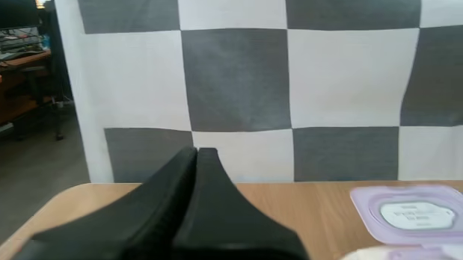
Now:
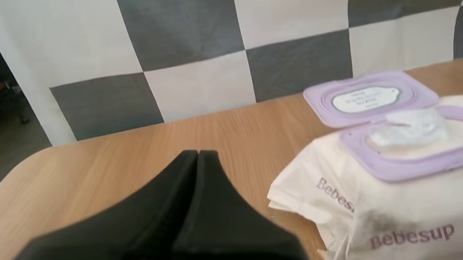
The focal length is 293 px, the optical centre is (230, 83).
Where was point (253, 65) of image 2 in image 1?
[298, 144]
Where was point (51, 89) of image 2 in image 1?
[105, 129]
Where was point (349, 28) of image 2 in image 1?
[400, 127]
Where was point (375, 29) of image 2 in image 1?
[427, 132]
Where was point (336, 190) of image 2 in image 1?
out of view
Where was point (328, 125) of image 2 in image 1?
[374, 236]
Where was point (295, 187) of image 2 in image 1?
out of view
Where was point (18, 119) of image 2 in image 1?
[54, 134]
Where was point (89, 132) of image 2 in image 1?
[127, 177]
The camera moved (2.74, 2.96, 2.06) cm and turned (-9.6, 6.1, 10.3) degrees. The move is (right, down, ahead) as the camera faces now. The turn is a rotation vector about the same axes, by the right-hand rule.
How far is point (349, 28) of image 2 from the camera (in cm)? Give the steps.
Match in image 1: (400, 127)
Lens distortion: small
Corrected for the turn = (400, 127) rotated by (9.6, -6.1, -10.3) degrees = (361, 50)
Parallax in y = 50 - 28 = 22 px
Pixels from centre = 50 - 83 = -33 px
Depth = (focal length * move down - pixels from centre * move ahead) / parallax = (293 * 2.96 - (-33) * 2.06) / 22 = (867.28 - (-67.98)) / 22 = 935.26 / 22 = 42.5 cm
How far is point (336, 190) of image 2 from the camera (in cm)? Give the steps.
Match in image 1: out of view, so can't triangulate
Estimated depth ≈ 22.1 cm
